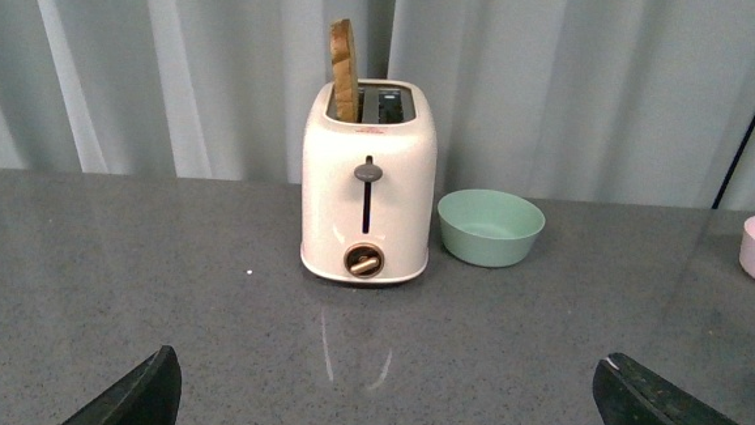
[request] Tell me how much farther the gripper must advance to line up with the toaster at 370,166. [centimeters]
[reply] ~35.1 cm
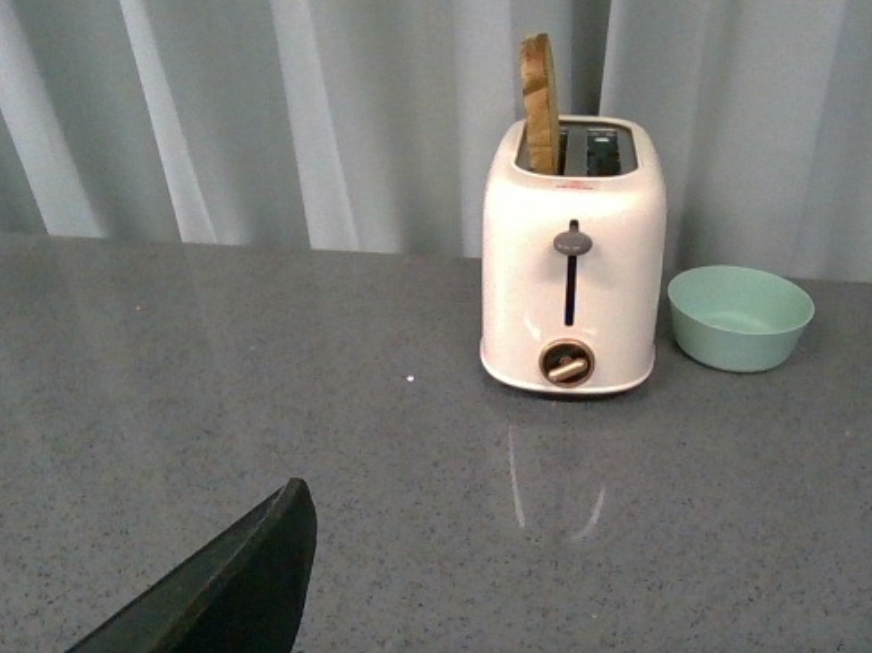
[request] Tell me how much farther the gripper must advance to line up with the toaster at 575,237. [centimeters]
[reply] ~35.0 cm
